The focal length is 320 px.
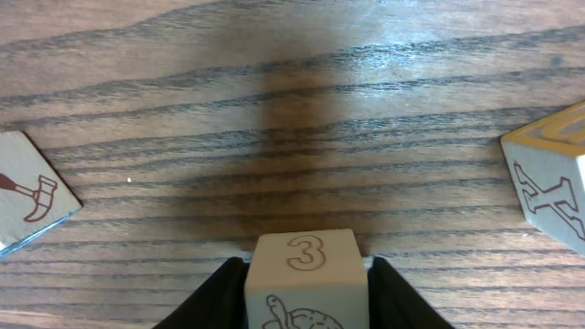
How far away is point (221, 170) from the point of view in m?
0.100

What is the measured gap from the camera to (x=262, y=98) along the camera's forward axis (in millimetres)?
95

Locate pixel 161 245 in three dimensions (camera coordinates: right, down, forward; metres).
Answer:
(-0.044, 0.027, 0.107)

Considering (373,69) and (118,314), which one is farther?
(118,314)

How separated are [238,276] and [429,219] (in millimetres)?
62

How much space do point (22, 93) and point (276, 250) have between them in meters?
0.092

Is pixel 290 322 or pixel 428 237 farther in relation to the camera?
pixel 428 237

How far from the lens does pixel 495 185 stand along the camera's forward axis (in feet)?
0.318

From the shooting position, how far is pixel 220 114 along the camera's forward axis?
0.316 feet

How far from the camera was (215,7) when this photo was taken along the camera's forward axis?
8.9 centimetres

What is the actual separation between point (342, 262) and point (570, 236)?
0.059 meters

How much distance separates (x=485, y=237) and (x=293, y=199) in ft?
0.210

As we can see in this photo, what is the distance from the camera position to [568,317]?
0.107 m

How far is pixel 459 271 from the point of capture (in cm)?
10.4

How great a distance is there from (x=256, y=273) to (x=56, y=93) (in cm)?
8.2

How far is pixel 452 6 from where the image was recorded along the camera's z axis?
8.6 centimetres

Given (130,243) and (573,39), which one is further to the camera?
(130,243)

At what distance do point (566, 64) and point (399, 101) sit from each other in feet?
0.158

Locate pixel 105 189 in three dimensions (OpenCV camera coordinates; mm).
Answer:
(-61, 8, 103)

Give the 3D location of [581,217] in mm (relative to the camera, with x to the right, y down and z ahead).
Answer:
(67, 12, 71)

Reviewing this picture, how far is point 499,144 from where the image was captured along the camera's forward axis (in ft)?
0.309
